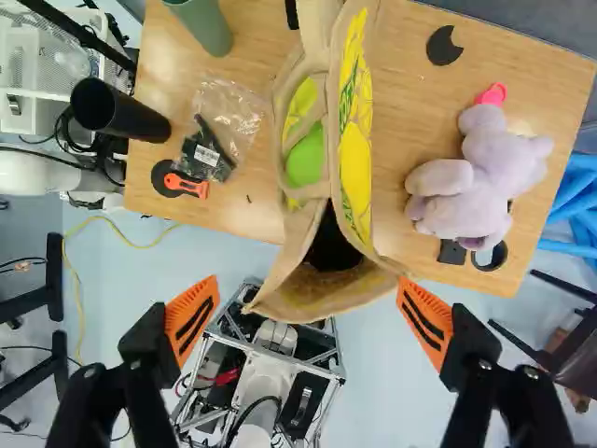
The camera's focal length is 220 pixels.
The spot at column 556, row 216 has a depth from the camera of 1.048 m.
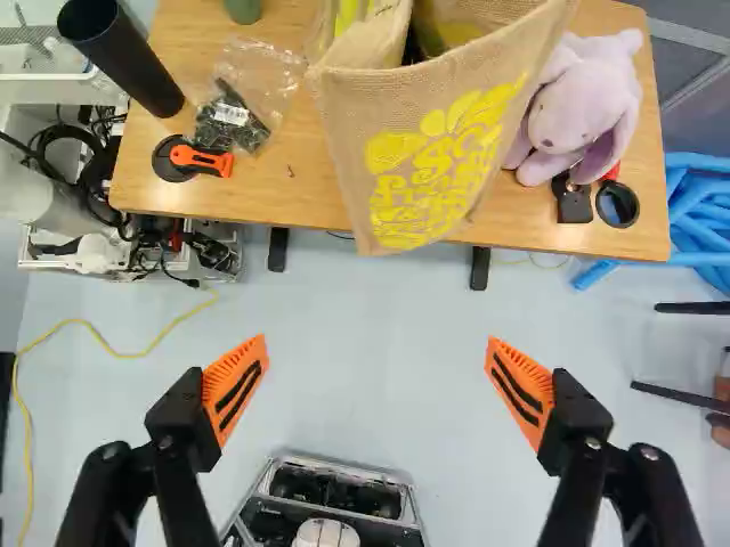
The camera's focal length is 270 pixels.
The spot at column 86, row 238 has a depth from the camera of 0.649 m.
